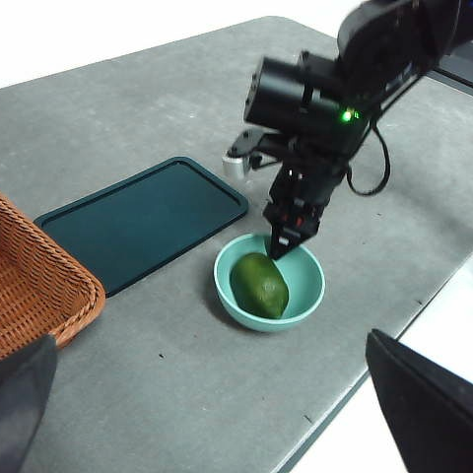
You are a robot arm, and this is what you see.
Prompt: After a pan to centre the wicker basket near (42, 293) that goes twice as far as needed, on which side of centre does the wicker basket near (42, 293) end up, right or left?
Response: right

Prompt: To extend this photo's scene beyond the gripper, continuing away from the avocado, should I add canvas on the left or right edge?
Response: left

